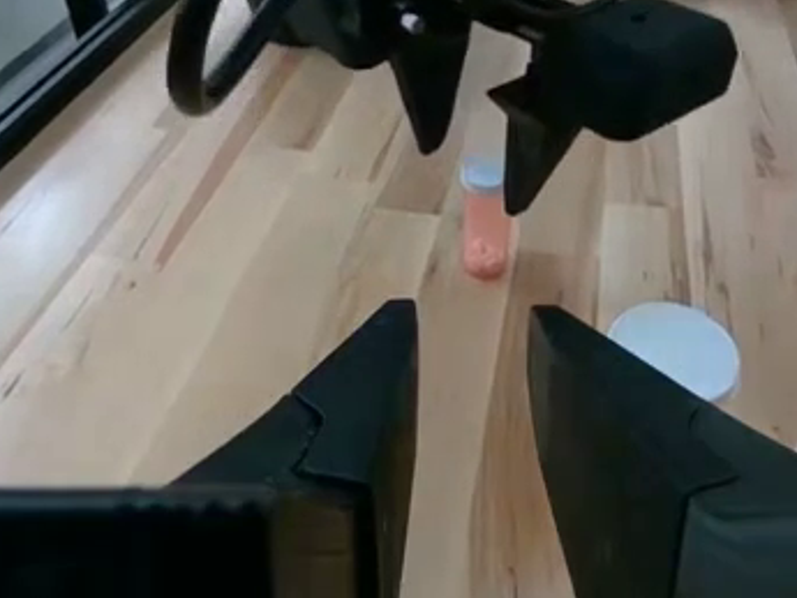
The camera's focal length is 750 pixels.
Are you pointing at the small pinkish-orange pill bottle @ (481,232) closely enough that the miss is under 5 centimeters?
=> Nope.
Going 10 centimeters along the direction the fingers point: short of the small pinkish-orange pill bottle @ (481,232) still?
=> Yep.
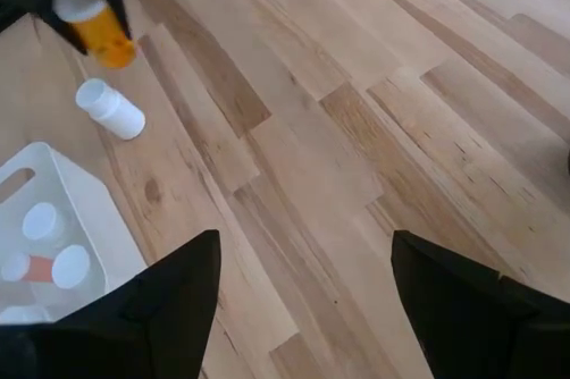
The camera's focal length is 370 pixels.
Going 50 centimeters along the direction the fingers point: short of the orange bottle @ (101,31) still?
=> Nope.
